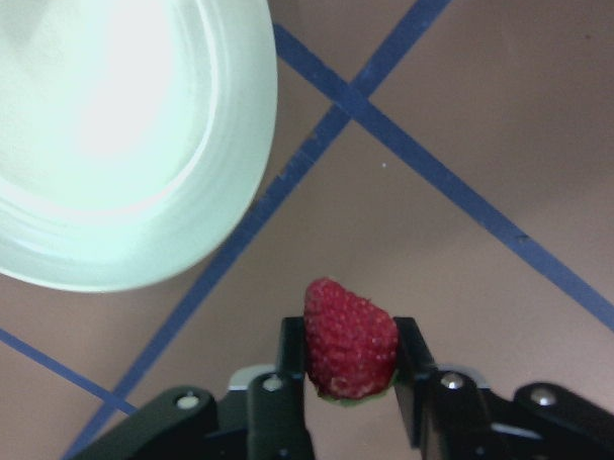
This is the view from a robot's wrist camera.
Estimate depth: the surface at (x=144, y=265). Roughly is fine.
22 centimetres
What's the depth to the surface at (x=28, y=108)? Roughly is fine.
21 centimetres
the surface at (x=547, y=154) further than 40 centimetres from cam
no
